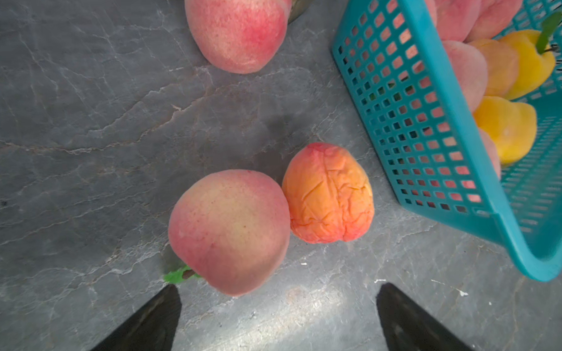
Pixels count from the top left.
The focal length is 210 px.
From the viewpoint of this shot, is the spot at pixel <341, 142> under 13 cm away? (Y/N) N
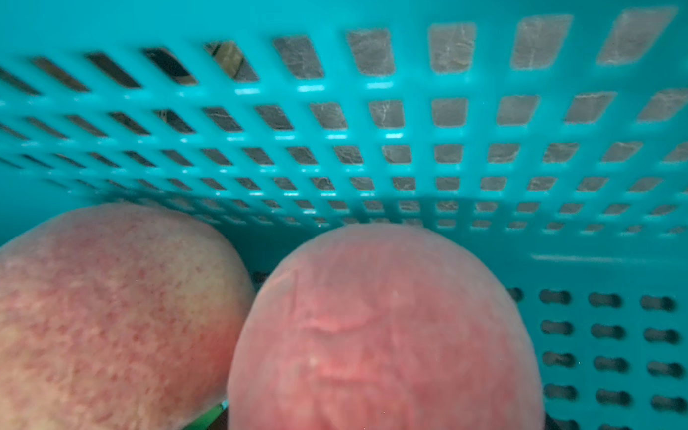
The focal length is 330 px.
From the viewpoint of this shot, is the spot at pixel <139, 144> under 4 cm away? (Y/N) N
